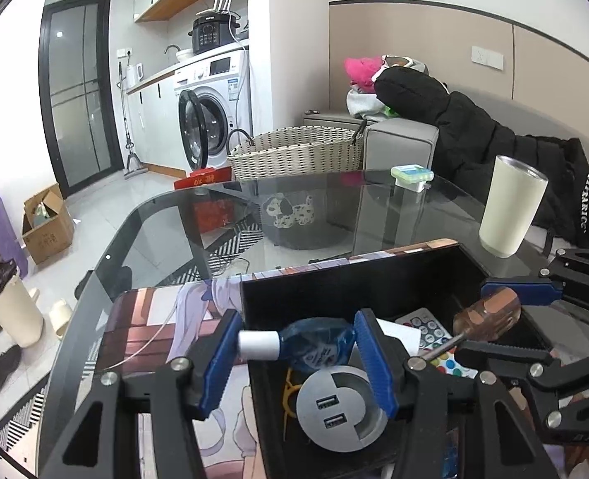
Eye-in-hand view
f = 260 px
Query: Tell me the distance from the viewpoint to pixel (x=436, y=80).
Result: Roughly 722mm.
Query: Estimate the distance between the camera and the grey round USB hub seen at (x=336, y=414).
Result: I'd say 121mm.
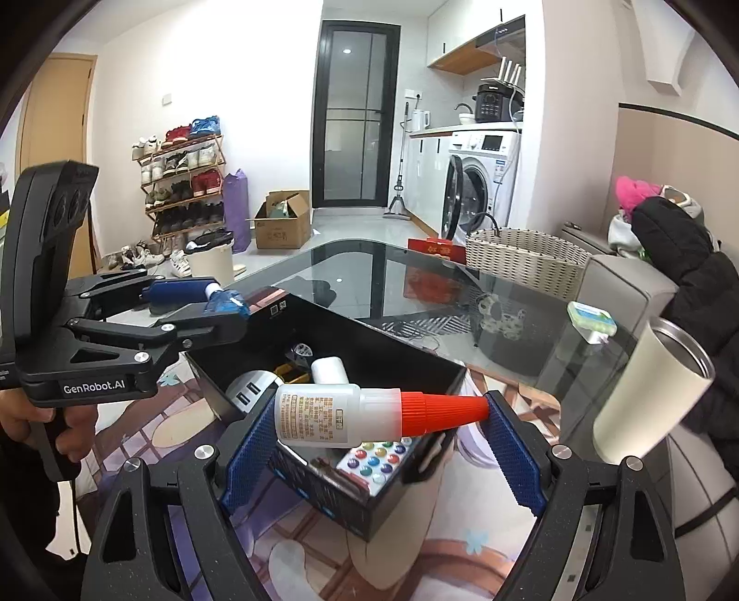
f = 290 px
Query: Tell me the distance from the viewpoint to the white glue bottle seen at (x=333, y=414).
Result: Roughly 99mm.
Query: Estimate the distance between the camera and pixel (x=348, y=451).
Result: I'd say 200mm.
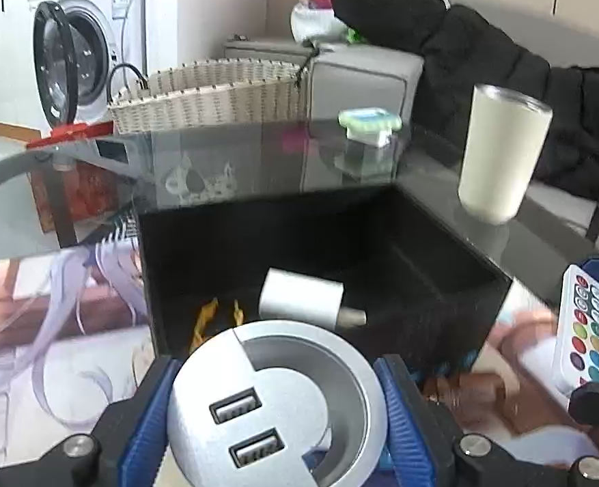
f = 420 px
Query: Tell me the distance from the viewpoint to the round silver USB hub seen at (x=273, y=419).
Result: Roughly 101mm.
Query: Estimate the distance between the camera and the desk seen at (x=22, y=203).
Result: I'd say 391mm.
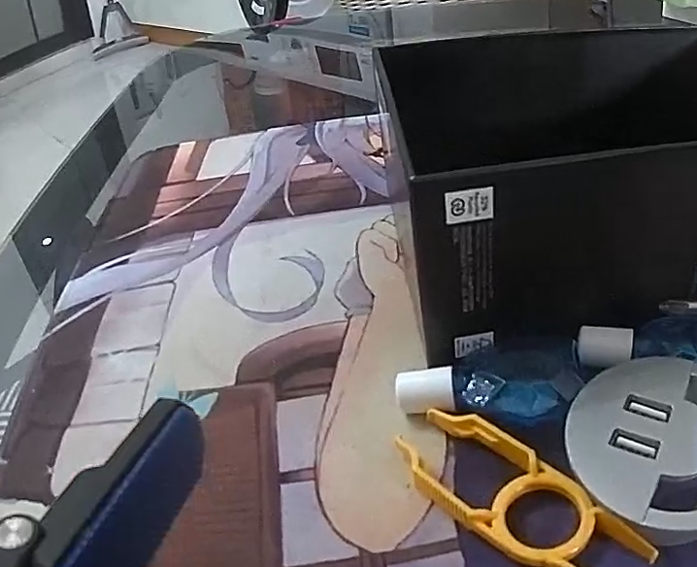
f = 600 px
Query: Tell me the distance from the viewpoint to pixel (x=343, y=317).
Result: Roughly 222mm.
Query: Estimate the distance between the camera and pixel (x=45, y=212).
Result: I'd say 335mm.
